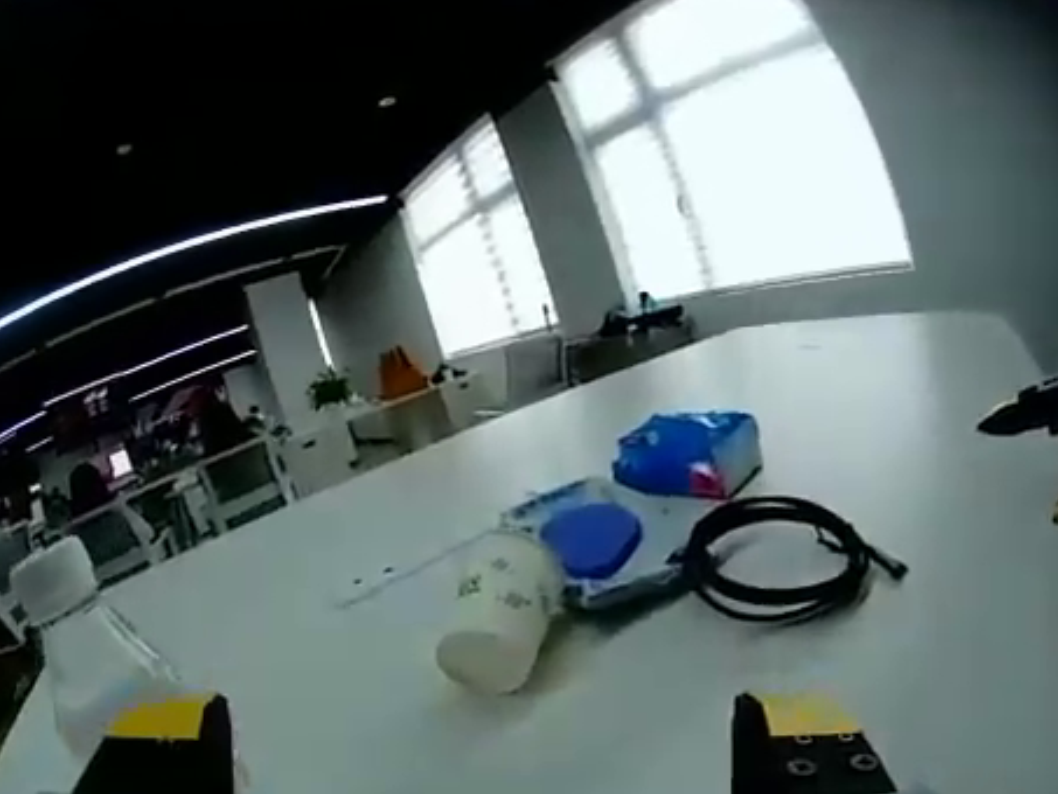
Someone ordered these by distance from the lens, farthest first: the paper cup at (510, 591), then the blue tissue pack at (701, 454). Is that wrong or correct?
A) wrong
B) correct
A
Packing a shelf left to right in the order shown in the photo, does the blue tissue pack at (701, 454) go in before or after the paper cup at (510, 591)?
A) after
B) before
A
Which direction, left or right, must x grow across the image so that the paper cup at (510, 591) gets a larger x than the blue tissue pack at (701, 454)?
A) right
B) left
B
